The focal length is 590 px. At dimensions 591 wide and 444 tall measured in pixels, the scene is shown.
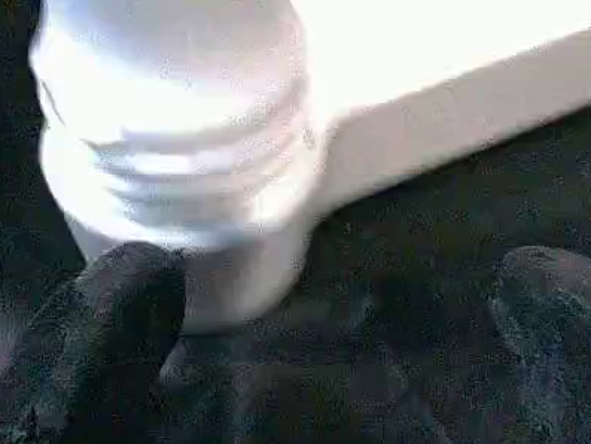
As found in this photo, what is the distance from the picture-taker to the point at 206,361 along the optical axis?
0.131 metres

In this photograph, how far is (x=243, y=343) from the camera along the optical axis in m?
0.134

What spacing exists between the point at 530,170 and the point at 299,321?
8.5cm

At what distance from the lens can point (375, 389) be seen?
5.12 inches

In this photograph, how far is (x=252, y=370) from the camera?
131 millimetres

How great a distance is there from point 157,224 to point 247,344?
0.139ft

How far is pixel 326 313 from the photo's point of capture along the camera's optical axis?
0.140 m

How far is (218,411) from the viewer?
0.124 m

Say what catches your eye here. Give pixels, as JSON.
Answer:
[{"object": "corner leg", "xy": [161, 57]}]

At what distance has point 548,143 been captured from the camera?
18.0cm

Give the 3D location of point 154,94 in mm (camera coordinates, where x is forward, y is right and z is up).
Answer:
(93, -22, 20)

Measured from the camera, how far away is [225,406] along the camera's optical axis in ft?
0.411

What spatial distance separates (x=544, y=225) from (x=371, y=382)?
6.9cm

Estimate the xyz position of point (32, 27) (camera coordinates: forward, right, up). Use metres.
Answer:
(0.189, -0.084, 0.062)

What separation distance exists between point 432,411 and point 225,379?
0.150 feet
